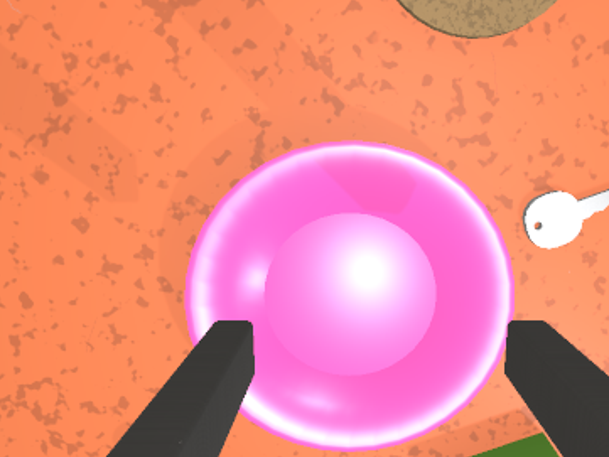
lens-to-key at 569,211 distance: 177 millimeters.
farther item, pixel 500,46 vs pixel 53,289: Pixel 53,289.
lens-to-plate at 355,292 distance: 194 millimeters.
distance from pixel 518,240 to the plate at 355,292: 80 millimeters.
